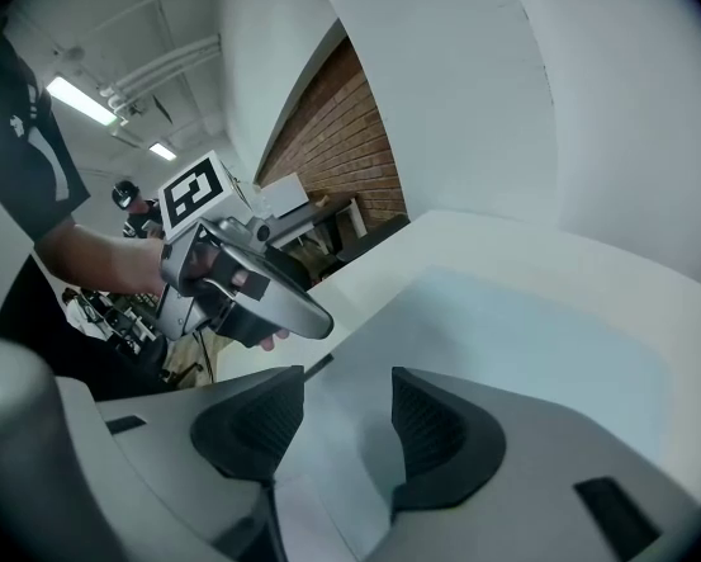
**How far away from the viewer does the point at (328, 391) sit, in inches? Return JSON.**
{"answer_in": 8.1}

**Find the depth of the point at (340, 281). Measure in inches. Return JSON.**
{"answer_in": 14.6}

**what is distance of the point at (209, 317) to the camera
Measure in inches. Return JSON.**
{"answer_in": 6.0}

